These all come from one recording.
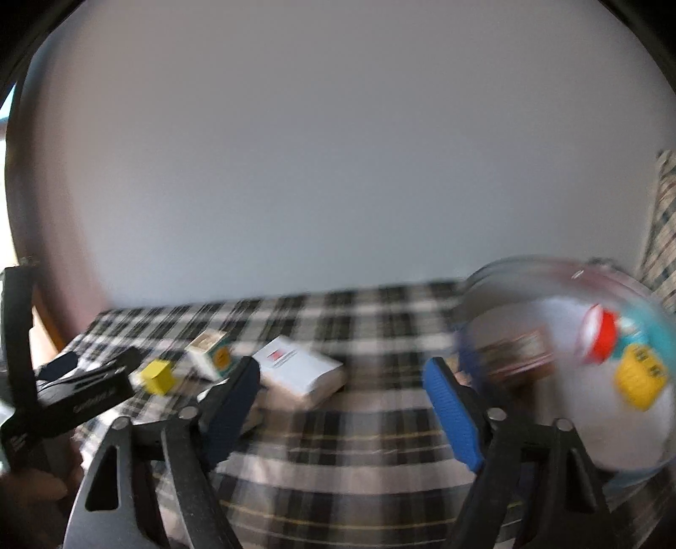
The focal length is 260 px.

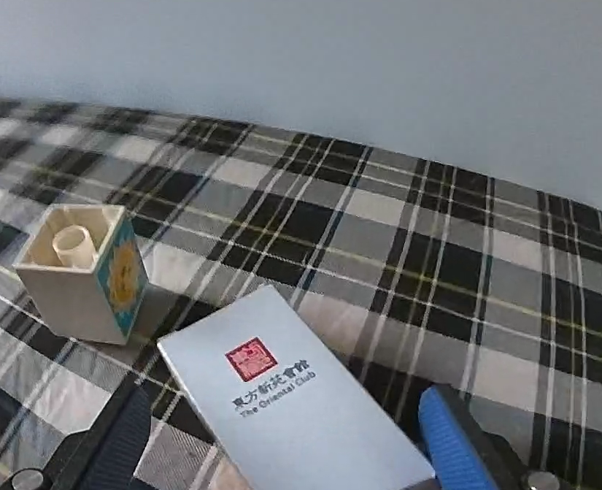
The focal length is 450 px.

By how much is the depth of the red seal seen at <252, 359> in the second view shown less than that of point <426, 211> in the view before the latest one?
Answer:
7.7 inches
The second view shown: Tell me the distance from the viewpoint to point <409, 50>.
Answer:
About 8.1 inches
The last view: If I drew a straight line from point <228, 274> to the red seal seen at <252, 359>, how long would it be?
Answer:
About 2.4 inches
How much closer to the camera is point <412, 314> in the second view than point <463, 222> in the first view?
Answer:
6.1 inches
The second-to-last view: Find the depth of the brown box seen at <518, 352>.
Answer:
About 5.9 inches
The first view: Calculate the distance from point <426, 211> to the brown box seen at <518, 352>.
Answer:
About 8.7 inches
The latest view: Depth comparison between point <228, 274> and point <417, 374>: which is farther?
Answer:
Point <228, 274>
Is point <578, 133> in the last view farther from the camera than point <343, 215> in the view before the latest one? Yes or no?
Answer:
No
